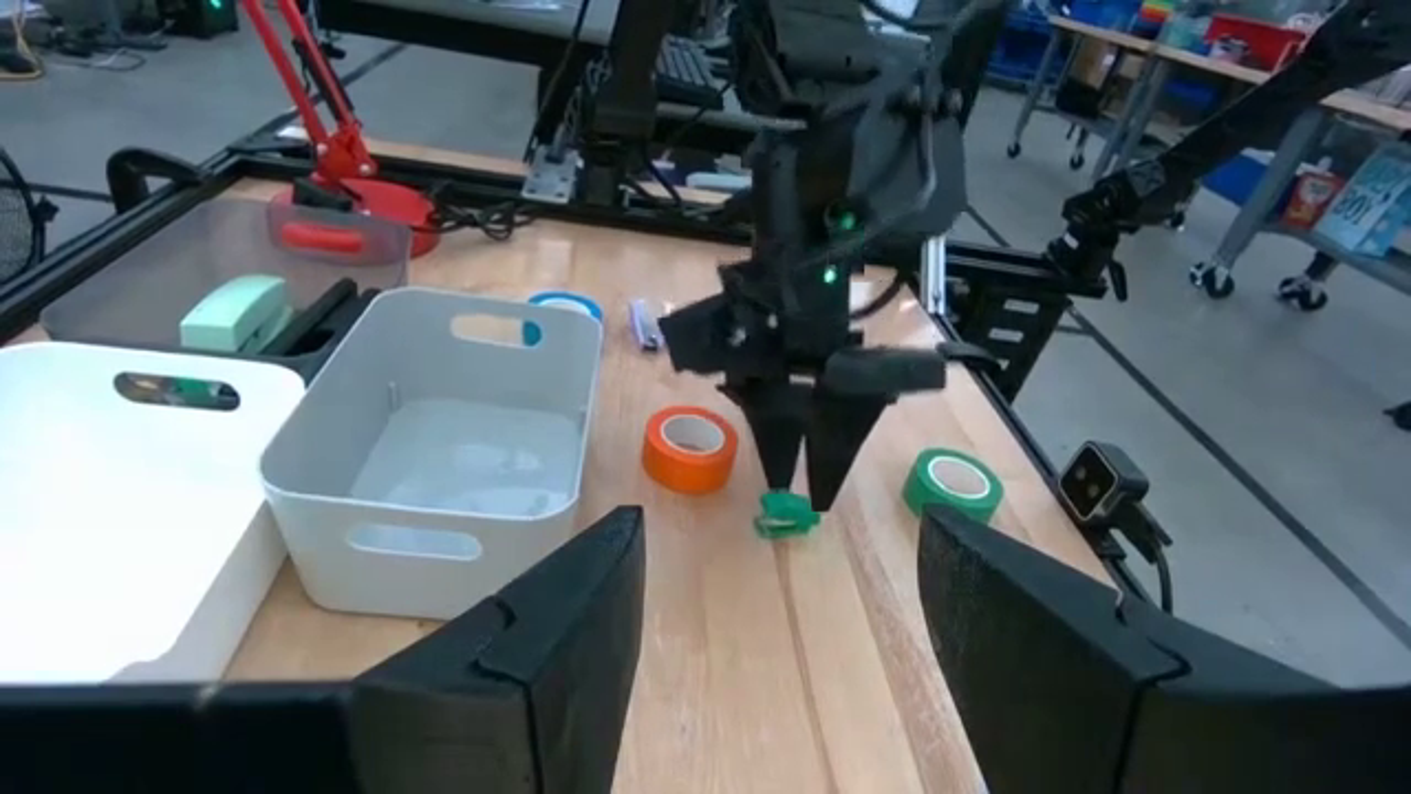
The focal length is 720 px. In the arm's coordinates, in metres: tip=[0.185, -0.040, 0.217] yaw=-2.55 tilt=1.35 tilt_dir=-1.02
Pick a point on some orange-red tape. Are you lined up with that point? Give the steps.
Orange-red tape: at (688, 448)
Going straight down, the gripper lands: below the image
Offset right in the image ≈ 0.015 m
Offset up in the image ≈ 0.304 m
Image right, in the arm's axes = (cos(yaw), sin(yaw)) = (cos(-2.55), sin(-2.55)) = (-0.830, -0.558)
Image up, in the arm's axes = (-sin(yaw), cos(yaw)) = (0.558, -0.830)
Move = offset right × image right + offset up × image up = 0.015 × (-0.830, -0.558) + 0.304 × (0.558, -0.830) = (0.157, -0.261) m
Goal = tip + move = (0.185, -0.040) + (0.157, -0.261) = (0.342, -0.301) m
Distance to move = √(0.157² + (-0.261)²) = 0.305 m
Lined up (within 0.02 m)? 0.305 ≥ 0.02, so no
